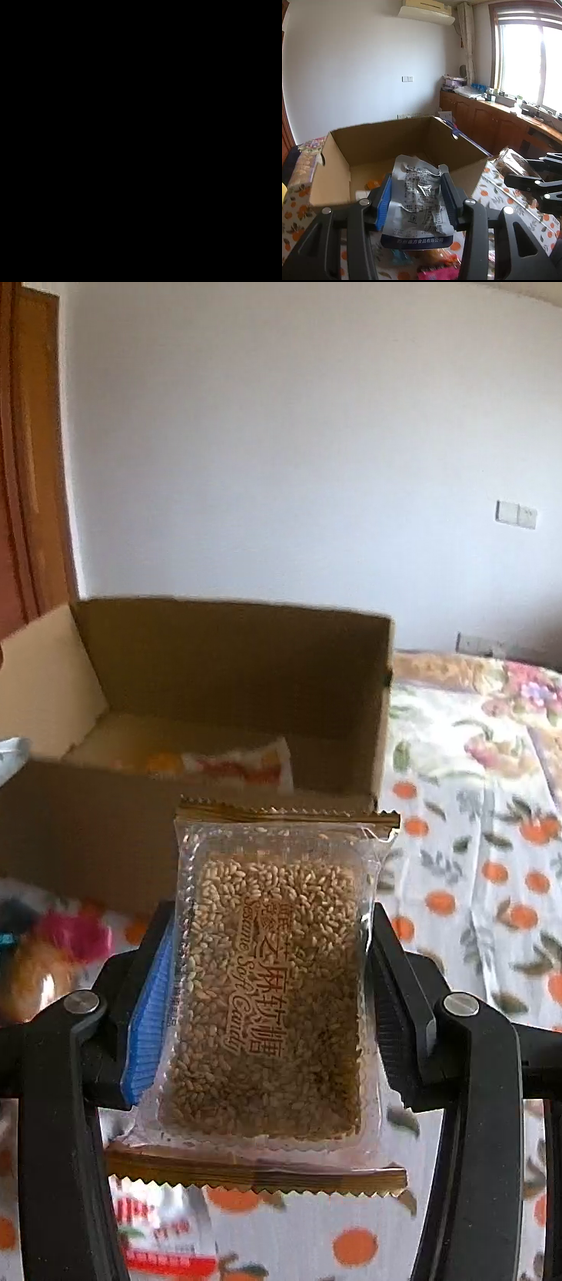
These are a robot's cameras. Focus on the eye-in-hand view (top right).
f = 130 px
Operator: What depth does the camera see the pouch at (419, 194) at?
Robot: That's 10.4cm.
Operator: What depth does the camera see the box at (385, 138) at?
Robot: That's 36.1cm.
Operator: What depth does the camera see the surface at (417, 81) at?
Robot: That's 190.7cm.
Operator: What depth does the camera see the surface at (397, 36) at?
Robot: That's 144.1cm.
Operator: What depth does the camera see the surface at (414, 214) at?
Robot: That's 9.4cm.
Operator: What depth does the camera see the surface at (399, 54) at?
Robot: That's 159.1cm.
